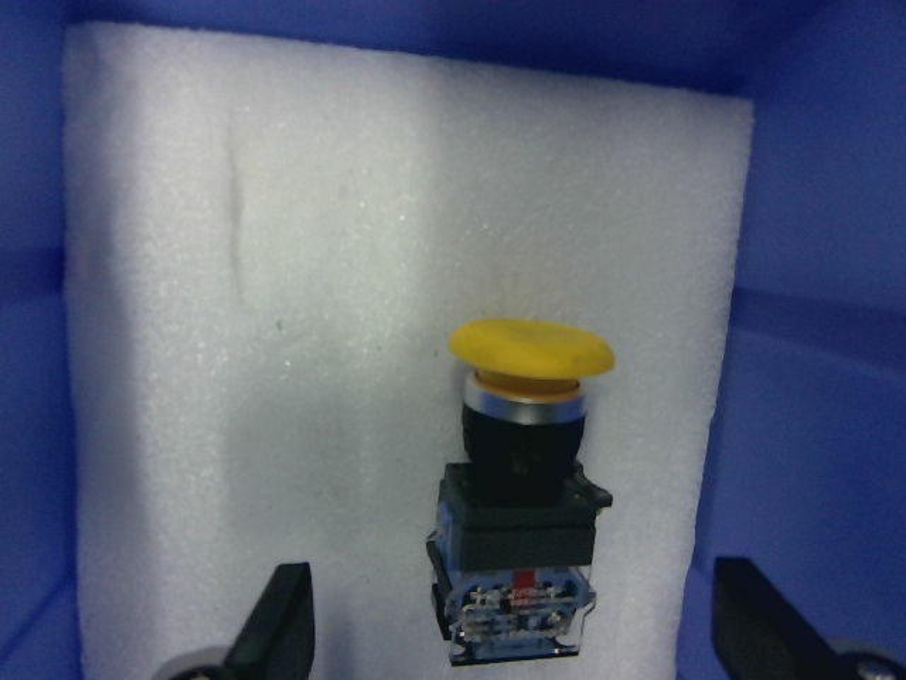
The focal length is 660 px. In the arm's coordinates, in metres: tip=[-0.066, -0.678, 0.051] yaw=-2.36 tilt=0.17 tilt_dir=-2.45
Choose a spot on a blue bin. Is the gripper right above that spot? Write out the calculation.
Blue bin: at (807, 454)
Spot straight below the gripper: (507, 578)
Error right in the image ≈ 0.068 m
Error up in the image ≈ 0.031 m
Image right, in the arm's axes = (cos(yaw), sin(yaw)) = (cos(-2.36), sin(-2.36)) = (-0.710, -0.704)
Image up, in the arm's axes = (-sin(yaw), cos(yaw)) = (0.704, -0.710)
Move = error right × image right + error up × image up = 0.068 × (-0.710, -0.704) + 0.031 × (0.704, -0.710) = (-0.026, -0.070) m
Goal = tip + move = (-0.066, -0.678) + (-0.026, -0.070) = (-0.092, -0.748) m
Distance to move = √((-0.026)² + (-0.070)²) = 0.075 m
Lined up (within 0.02 m)? 0.075 ≥ 0.02, so no
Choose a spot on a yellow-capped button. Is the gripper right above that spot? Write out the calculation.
Yellow-capped button: at (540, 350)
Spot straight below the gripper: (507, 578)
Error right in the image ≈ 0.005 m
Error up in the image ≈ 0.058 m
Image right, in the arm's axes = (cos(yaw), sin(yaw)) = (cos(-2.36), sin(-2.36)) = (-0.710, -0.704)
Image up, in the arm's axes = (-sin(yaw), cos(yaw)) = (0.704, -0.710)
Move = error right × image right + error up × image up = 0.005 × (-0.710, -0.704) + 0.058 × (0.704, -0.710) = (0.037, -0.045) m
Goal = tip + move = (-0.066, -0.678) + (0.037, -0.045) = (-0.029, -0.723) m
Distance to move = √(0.037² + (-0.045)²) = 0.058 m
Lined up (within 0.02 m)? 0.058 ≥ 0.02, so no
